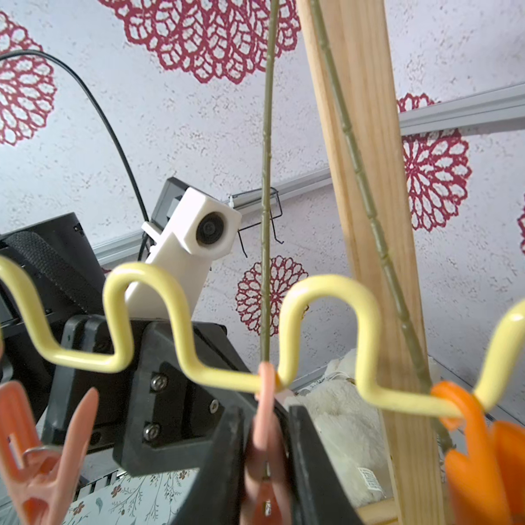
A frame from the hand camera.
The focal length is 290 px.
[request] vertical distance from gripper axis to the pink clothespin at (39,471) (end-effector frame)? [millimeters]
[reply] down by 25 mm
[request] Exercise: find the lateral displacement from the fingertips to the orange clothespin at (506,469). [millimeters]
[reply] right by 70 mm
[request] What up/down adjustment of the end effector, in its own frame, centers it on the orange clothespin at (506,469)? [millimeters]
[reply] down by 2 mm
